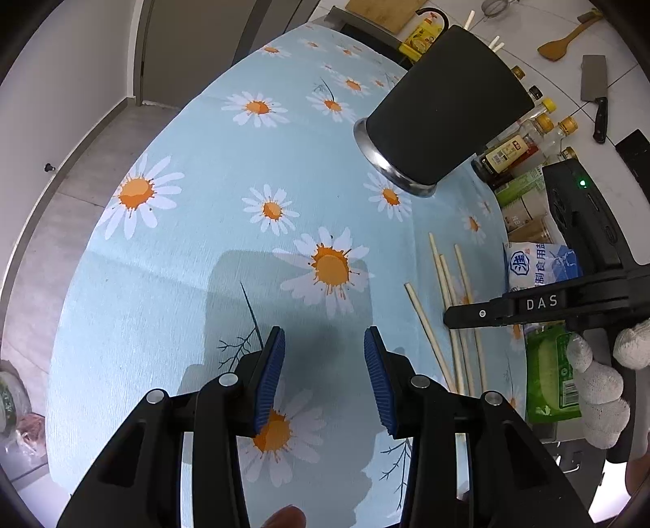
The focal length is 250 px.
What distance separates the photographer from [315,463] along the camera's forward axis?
0.120m

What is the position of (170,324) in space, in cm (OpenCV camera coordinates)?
(-8.4, 2.8, 11.4)

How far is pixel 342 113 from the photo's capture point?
0.260m

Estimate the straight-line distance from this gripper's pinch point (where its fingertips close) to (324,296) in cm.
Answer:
3.8

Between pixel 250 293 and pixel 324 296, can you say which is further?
pixel 324 296

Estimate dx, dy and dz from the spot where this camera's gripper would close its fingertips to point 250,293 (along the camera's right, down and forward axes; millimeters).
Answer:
(-44, -22, 12)

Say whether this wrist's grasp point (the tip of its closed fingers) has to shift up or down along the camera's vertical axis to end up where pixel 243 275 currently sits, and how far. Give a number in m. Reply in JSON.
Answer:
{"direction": "up", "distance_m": 0.033}

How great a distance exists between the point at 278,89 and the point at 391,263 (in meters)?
0.230

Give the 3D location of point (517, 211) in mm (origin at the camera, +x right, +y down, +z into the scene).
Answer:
(347, -110, 351)

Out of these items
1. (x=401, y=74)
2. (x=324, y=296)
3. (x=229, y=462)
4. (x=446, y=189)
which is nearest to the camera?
(x=229, y=462)

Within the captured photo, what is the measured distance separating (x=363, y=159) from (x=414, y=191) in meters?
0.070

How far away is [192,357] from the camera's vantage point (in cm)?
11.4

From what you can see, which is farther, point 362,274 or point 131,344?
point 362,274

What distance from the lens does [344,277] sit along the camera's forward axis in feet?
0.581

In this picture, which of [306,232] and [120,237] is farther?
[306,232]

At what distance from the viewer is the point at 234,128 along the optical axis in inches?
7.05

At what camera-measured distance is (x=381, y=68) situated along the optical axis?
1.420 ft

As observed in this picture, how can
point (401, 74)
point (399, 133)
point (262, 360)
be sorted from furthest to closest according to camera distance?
point (401, 74)
point (399, 133)
point (262, 360)

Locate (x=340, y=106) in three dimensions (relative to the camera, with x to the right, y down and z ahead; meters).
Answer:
(0.017, -0.208, 0.267)

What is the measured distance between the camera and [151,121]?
1027 millimetres

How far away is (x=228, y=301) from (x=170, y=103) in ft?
5.581

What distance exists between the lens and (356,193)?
0.215 metres

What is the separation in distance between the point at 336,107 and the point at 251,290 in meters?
0.251

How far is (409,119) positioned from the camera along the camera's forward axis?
21.5cm

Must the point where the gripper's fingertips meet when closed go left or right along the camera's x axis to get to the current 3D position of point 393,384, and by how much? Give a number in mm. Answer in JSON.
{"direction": "right", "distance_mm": 24}

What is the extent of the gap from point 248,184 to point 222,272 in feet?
0.228

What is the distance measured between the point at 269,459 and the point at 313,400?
46mm
